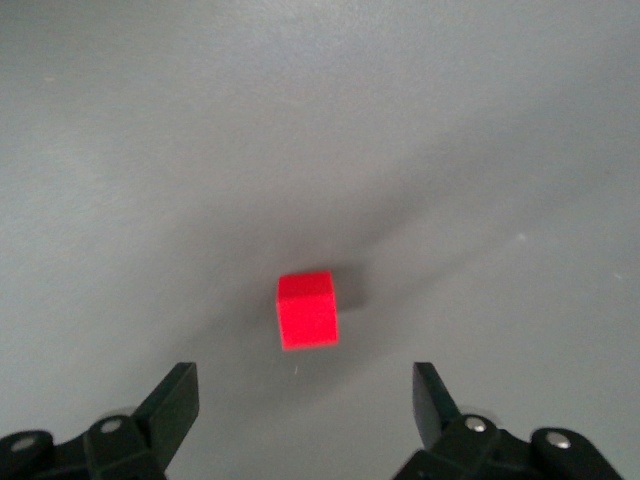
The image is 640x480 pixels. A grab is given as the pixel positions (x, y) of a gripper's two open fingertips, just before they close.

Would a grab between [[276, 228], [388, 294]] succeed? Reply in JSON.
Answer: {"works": false, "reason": "slips"}

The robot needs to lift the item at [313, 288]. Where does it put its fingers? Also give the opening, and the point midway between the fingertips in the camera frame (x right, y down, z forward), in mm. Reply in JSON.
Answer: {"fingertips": [[263, 304], [349, 294]], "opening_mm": 56, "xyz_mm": [-10, 37, 252]}

